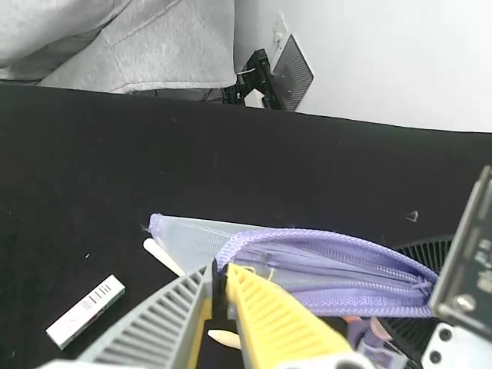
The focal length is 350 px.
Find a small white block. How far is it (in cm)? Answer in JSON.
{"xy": [85, 310], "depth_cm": 26.8}
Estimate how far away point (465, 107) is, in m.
0.67
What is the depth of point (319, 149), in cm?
46.2
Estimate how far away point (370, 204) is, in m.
0.44
